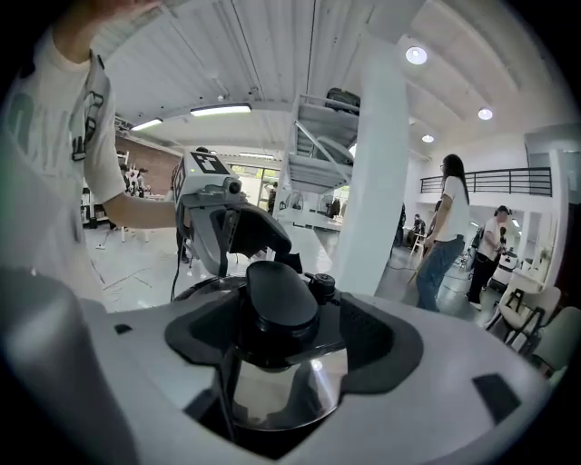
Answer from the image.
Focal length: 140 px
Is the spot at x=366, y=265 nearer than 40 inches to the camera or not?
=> Yes
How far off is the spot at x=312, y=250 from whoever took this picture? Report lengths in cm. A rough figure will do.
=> 166 centimeters
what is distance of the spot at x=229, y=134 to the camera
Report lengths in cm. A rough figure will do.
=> 349 centimeters
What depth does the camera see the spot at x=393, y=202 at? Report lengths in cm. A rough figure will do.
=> 60 centimeters
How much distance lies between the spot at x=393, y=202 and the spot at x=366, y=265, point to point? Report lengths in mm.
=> 363 millimeters
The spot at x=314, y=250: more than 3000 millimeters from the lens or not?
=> No
